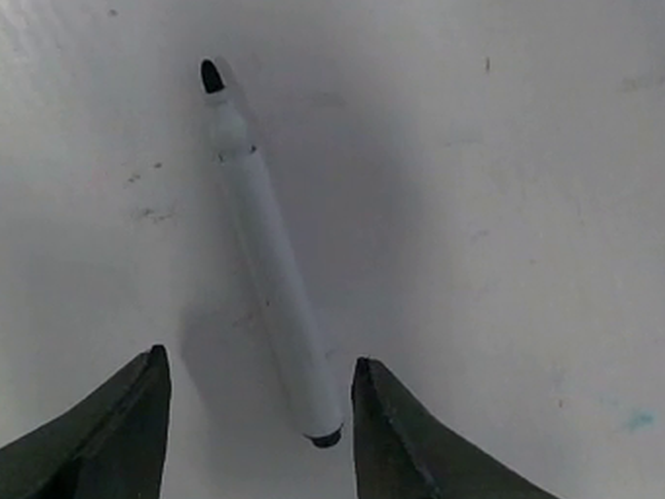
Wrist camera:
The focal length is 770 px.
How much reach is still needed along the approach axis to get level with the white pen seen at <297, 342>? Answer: Still 0.6 inches.
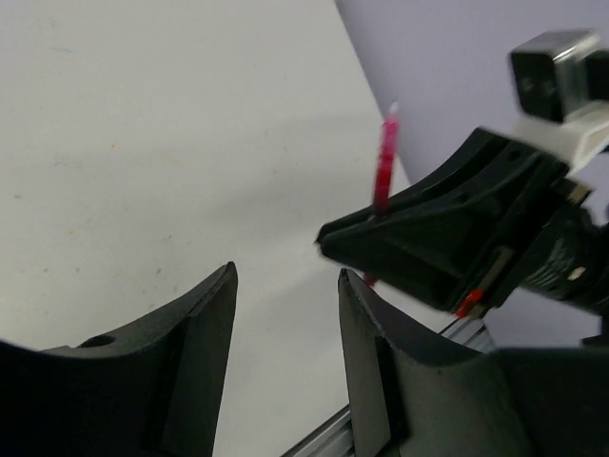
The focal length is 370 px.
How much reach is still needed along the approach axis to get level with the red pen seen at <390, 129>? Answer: Still 3.3 inches.
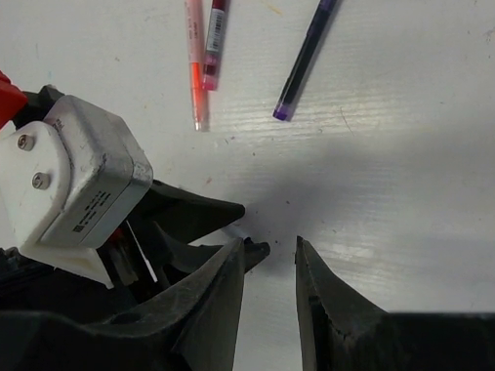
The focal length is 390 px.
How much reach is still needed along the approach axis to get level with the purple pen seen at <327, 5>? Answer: Still 6.7 inches.
